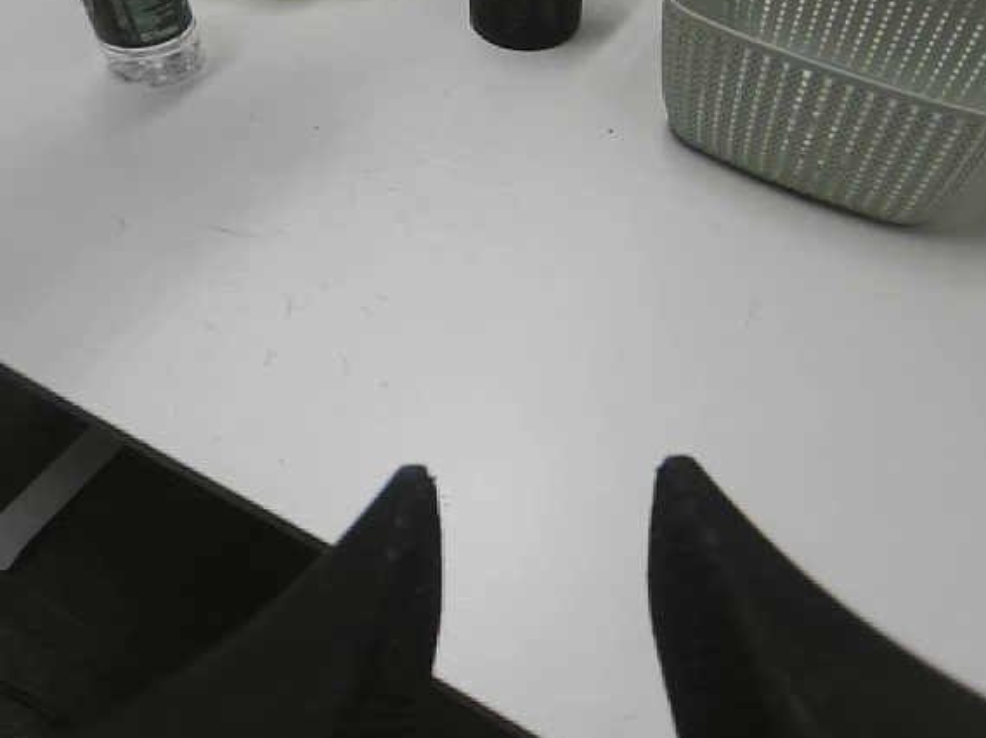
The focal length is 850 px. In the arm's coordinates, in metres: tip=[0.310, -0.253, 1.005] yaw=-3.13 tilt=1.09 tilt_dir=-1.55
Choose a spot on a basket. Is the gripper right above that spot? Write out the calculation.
Basket: at (863, 85)
Going straight down, the gripper lands: below the picture
Error right in the picture ≈ 0.159 m
Error up in the picture ≈ 0.301 m
Picture right, in the arm's axes = (cos(yaw), sin(yaw)) = (cos(-3.13), sin(-3.13)) = (-1.000, -0.012)
Picture up, in the arm's axes = (-sin(yaw), cos(yaw)) = (0.012, -1.000)
Move = error right · picture right + error up · picture up = 0.159 · (-1.000, -0.012) + 0.301 · (0.012, -1.000) = (-0.155, -0.303) m
Target = tip + move = (0.310, -0.253) + (-0.155, -0.303) = (0.155, -0.556) m
Distance to move = √((-0.155)² + (-0.303)²) = 0.340 m
Lined up (within 0.02 m)? 0.340 ≥ 0.02, so no
